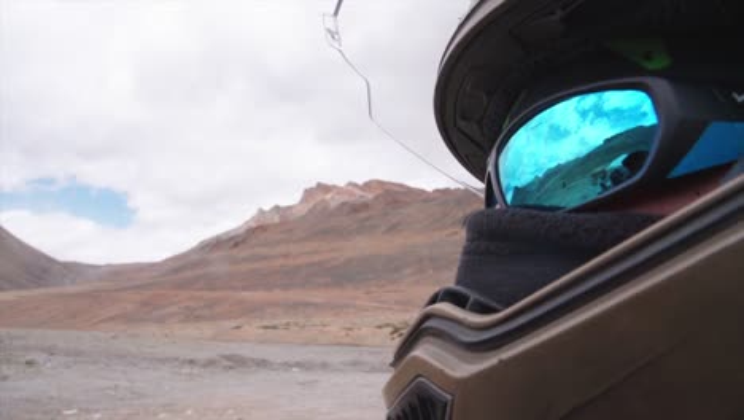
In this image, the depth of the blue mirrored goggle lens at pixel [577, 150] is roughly 37.9 centimeters.
